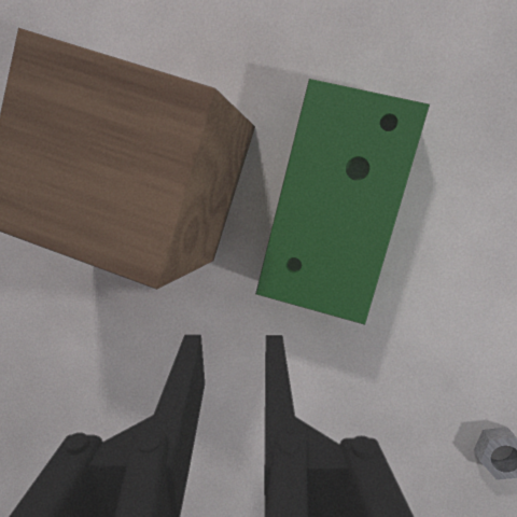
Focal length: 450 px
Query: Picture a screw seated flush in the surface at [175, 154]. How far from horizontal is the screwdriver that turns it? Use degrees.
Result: 90 degrees.
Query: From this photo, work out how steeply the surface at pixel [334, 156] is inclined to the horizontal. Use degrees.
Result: 0 degrees.
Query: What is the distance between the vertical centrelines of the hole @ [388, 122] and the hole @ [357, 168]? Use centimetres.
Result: 2 cm.
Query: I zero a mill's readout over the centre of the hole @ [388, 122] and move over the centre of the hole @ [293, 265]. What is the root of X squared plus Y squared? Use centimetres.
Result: 6 cm.
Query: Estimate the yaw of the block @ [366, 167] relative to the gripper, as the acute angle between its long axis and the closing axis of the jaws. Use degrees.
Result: 76 degrees.
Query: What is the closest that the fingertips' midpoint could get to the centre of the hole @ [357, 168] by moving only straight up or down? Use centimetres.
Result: 7 cm.
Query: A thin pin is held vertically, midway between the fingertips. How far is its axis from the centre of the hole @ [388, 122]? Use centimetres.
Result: 9 cm.
